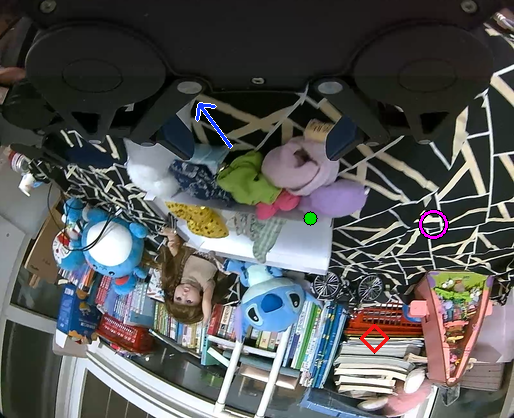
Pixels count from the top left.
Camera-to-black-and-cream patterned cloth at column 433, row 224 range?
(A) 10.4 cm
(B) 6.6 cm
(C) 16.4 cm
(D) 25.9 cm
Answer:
D
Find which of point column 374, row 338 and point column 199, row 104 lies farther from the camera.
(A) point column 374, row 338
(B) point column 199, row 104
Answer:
A
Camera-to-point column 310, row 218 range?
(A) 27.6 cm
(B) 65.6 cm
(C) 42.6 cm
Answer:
A
